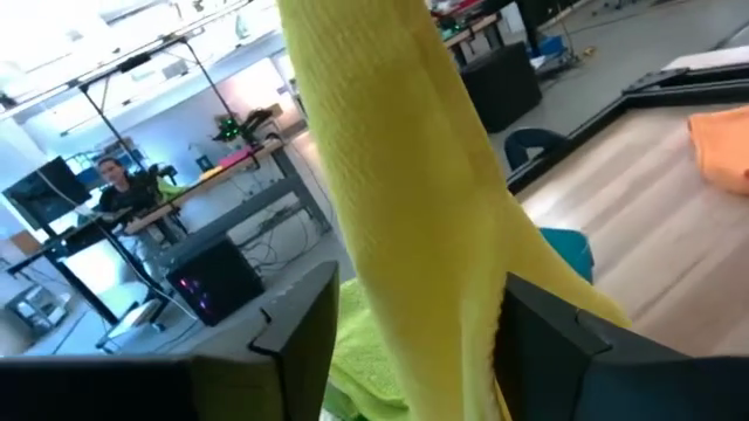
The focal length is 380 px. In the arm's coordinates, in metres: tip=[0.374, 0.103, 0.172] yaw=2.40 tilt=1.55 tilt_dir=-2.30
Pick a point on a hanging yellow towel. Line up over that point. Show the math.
Hanging yellow towel: at (398, 199)
Where the gripper would land: (412, 279)
Error right in the image ≈ 0.006 m (measured in the arm's xy plane; from this camera angle, the point appears left of the landing spot)
Error up in the image ≈ -0.001 m
Image right, in the arm's axes = (cos(yaw), sin(yaw)) = (cos(2.40), sin(2.40)) = (-0.737, 0.675)
Image up, in the arm's axes = (-sin(yaw), cos(yaw)) = (-0.675, -0.737)
Move = error right × image right + error up × image up = 0.006 × (-0.737, 0.675) + (-0.001) × (-0.675, -0.737) = (-0.004, 0.005) m
New position = tip + move = (0.374, 0.103) + (-0.004, 0.005) = (0.370, 0.108) m
Length of the move = √((-0.004)² + 0.005²) = 0.006 m
Lined up before the move (within 0.02 m)? 0.006 < 0.02, so yes
